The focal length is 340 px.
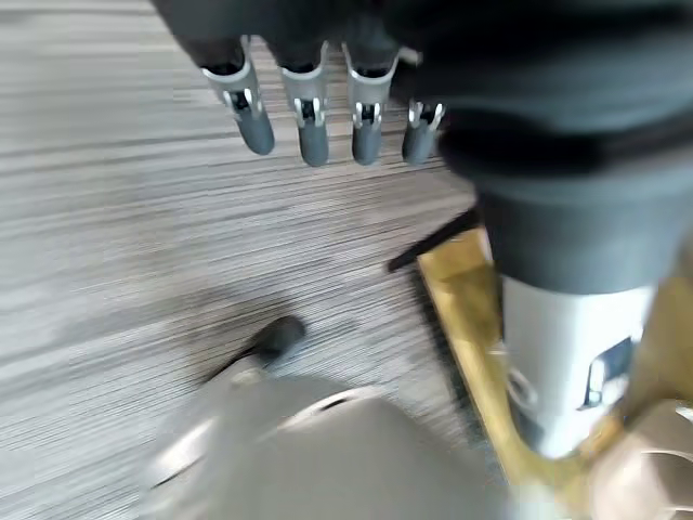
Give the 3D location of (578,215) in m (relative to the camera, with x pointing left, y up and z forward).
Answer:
(-0.050, 0.014, 0.076)

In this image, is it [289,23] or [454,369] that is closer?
[289,23]

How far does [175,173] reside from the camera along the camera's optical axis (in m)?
0.598

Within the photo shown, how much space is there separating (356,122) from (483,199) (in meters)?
0.087

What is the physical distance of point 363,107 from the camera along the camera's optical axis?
146 mm

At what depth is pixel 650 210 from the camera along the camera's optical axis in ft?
0.236

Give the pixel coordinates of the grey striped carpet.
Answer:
(131, 216)

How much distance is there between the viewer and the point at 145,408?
1.672 feet

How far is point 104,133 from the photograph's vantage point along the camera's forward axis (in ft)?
1.922

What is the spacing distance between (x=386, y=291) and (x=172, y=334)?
37.6 centimetres

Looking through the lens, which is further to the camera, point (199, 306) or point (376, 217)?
point (376, 217)

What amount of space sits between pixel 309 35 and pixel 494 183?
0.052m

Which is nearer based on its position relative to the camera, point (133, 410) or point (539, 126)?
point (539, 126)

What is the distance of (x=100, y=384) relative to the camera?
498mm

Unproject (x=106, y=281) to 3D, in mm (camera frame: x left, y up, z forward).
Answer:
(383, -3, 529)

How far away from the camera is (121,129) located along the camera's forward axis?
595 mm

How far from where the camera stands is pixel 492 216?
0.091 m

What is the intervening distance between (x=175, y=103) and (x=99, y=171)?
188 mm
